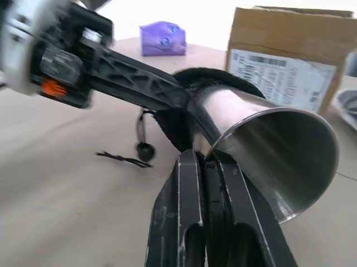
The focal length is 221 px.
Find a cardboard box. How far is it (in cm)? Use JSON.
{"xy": [290, 49], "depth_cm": 25.2}
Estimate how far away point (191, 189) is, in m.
0.065
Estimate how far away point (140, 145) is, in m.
0.214
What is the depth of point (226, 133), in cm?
7.7
